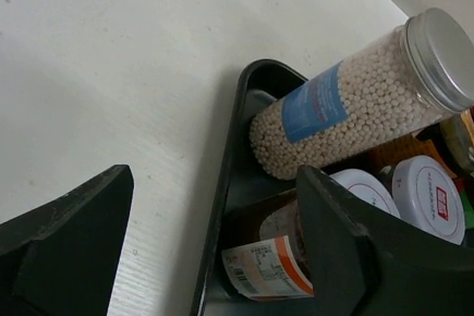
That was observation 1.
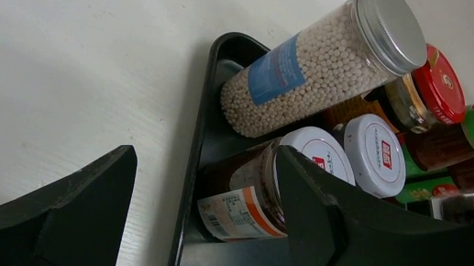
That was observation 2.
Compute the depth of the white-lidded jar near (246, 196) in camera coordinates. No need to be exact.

215 mm

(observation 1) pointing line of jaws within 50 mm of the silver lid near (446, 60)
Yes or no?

no

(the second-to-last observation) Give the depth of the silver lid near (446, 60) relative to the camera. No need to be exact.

212 mm

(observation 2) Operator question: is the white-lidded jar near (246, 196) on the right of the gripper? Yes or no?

yes

